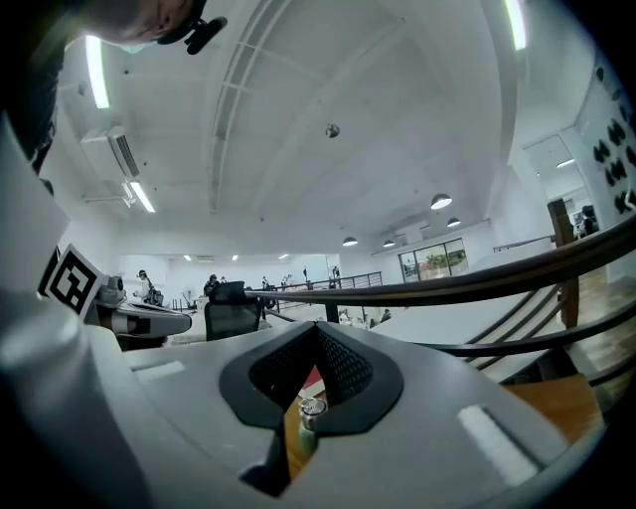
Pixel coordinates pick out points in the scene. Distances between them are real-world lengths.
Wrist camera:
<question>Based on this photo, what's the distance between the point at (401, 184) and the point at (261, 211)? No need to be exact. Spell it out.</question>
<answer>Thirteen feet.</answer>
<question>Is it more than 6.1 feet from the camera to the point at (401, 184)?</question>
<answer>Yes.</answer>
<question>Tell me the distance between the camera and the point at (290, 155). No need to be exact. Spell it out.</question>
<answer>Nine feet.</answer>
